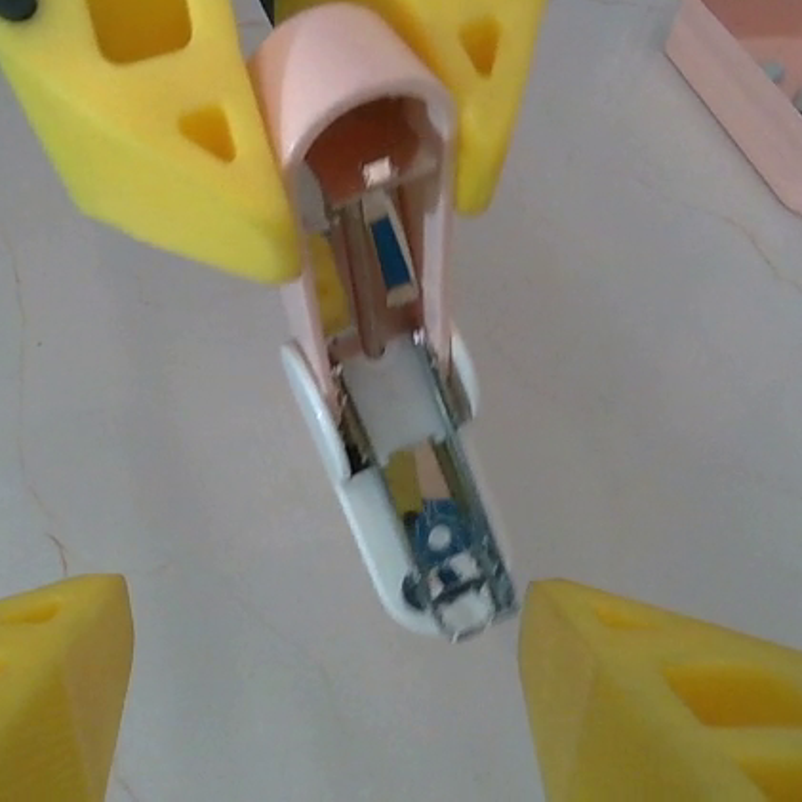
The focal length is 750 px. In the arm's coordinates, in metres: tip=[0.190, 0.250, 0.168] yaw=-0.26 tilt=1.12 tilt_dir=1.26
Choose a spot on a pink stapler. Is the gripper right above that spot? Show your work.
Pink stapler: pixel (387, 402)
Where the gripper would land: (265, 779)
Gap right in the picture: about 0.011 m
Gap up in the picture: about 0.036 m
Picture right, in the arm's axes = (cos(yaw), sin(yaw)) = (cos(-0.26), sin(-0.26)) = (0.966, -0.257)
Picture up, in the arm's axes = (-sin(yaw), cos(yaw)) = (0.257, 0.966)
Move = gap right * picture right + gap up * picture up = 0.011 * (0.966, -0.257) + 0.036 * (0.257, 0.966) = (0.020, 0.032) m
Goal = tip + move = (0.190, 0.250) + (0.020, 0.032) = (0.210, 0.282) m
Distance to move = sqrt(0.020^2 + 0.032^2) = 0.038 m
Lined up (within 0.02 m)? 0.038 >= 0.02, so no
